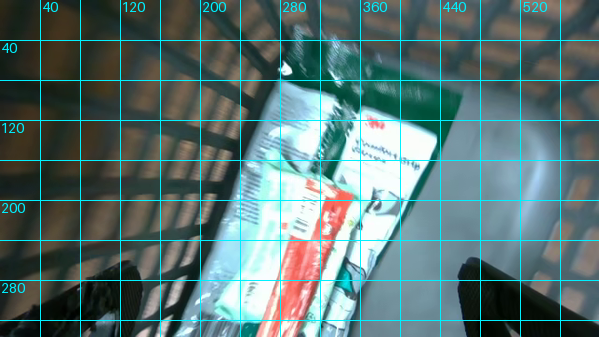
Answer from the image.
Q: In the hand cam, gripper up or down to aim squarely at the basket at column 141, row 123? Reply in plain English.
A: Move the hand up.
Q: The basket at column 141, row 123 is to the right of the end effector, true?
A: nope
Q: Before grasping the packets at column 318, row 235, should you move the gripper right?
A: yep
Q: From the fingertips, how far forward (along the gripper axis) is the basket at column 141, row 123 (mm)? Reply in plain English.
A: Close to 77 mm.
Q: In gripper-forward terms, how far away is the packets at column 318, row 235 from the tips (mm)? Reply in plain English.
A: It's 93 mm.
